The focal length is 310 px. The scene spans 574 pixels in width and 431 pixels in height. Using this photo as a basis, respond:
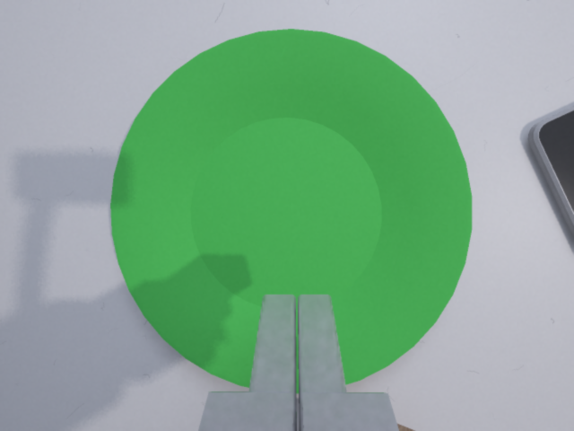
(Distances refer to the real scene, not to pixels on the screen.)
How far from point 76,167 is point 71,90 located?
0.06 meters

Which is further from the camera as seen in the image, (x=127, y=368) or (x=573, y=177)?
(x=127, y=368)

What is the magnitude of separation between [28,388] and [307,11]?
1.133 feet

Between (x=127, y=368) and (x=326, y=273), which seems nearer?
(x=326, y=273)

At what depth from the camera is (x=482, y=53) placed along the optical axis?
7.60 inches

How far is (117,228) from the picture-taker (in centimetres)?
20.5

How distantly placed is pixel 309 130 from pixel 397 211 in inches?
3.02

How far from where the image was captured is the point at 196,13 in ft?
0.69

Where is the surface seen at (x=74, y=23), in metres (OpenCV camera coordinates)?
(-0.152, -0.137, 0.222)

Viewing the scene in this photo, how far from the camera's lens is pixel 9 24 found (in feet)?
0.75

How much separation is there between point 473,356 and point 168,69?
28.2cm

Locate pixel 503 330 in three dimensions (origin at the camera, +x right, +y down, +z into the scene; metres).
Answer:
(0.139, 0.074, 0.200)

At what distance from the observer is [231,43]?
0.623 feet

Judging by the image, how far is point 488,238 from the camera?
19.8cm

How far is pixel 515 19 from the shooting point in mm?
190

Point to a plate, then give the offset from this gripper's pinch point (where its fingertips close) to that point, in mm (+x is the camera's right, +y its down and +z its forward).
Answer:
(291, 200), offset (-2, -52, 73)

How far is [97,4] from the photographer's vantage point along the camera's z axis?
0.22 metres

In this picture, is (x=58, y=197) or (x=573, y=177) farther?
(x=58, y=197)
